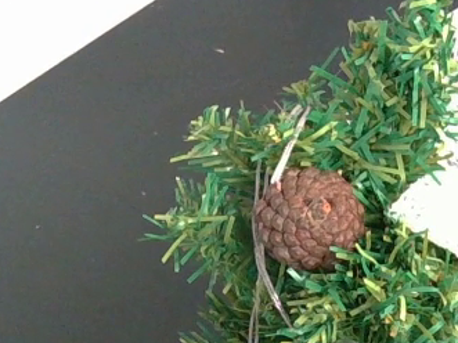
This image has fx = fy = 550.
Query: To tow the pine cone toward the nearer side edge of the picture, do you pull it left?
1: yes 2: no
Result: 2
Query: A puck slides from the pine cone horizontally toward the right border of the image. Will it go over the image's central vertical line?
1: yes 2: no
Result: 2
